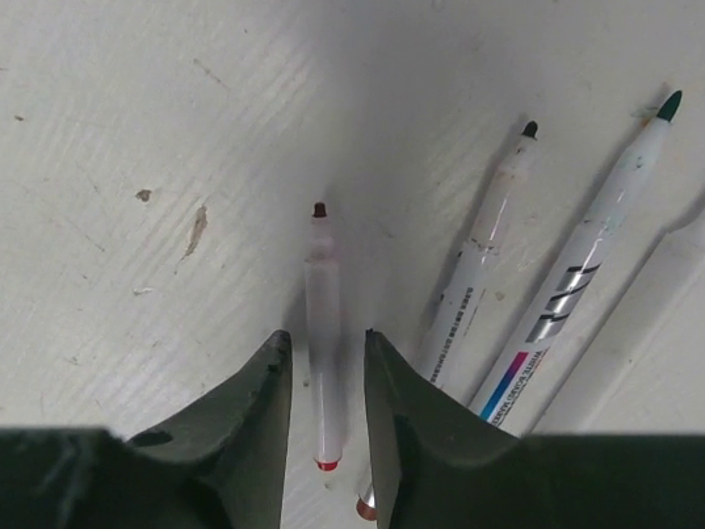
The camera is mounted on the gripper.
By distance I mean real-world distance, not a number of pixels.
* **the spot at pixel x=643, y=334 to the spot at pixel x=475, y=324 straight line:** 1.7 inches
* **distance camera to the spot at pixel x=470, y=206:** 5.3 inches
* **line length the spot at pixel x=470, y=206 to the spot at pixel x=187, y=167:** 2.9 inches
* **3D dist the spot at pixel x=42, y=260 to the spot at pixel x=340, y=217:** 3.4 inches
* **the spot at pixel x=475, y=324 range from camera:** 5.8 inches
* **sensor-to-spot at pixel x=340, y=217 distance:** 5.4 inches
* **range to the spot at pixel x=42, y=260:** 5.5 inches
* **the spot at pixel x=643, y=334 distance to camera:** 5.4 inches
